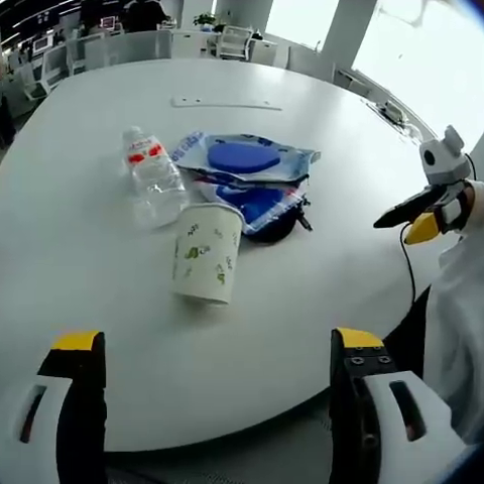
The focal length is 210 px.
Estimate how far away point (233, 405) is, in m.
0.163
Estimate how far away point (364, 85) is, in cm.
144.0
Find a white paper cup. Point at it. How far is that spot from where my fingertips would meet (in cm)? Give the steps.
Where the fingertips would meet: at (213, 322), depth ≈ 12.4 cm
White paper cup: at (208, 239), depth ≈ 17.9 cm
Forward = object depth - fingertip depth = 17.9 - 12.4 = 5.5 cm
Right of the fingertips ≈ -0.5 cm
Down from the fingertips ≈ -5.1 cm
Straight-line distance = √(forward² + right² + down²) = √(5.5² + (-0.5)² + (-5.1)²) = 7.5 cm
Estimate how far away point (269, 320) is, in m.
0.214
